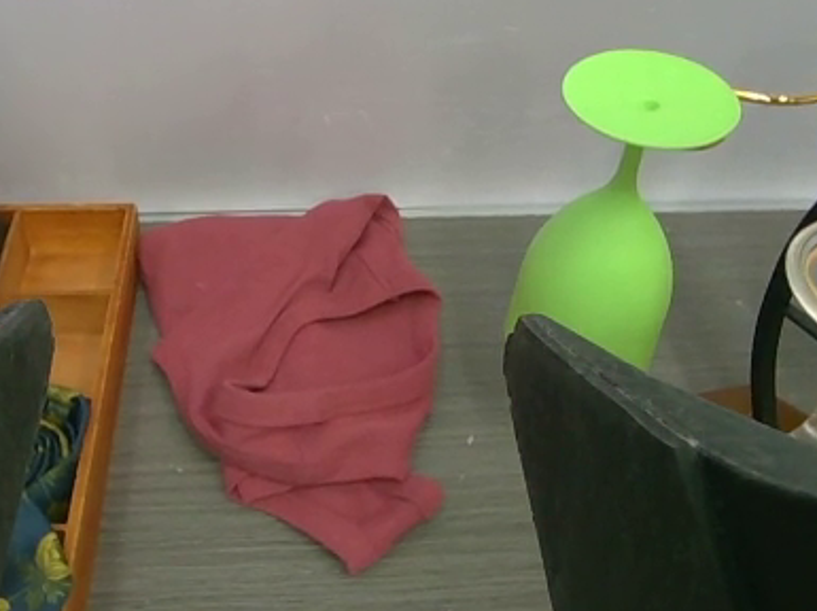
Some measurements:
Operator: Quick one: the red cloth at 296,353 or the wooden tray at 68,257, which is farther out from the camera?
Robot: wooden tray
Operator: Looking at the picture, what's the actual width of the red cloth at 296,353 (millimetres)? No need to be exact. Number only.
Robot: 165
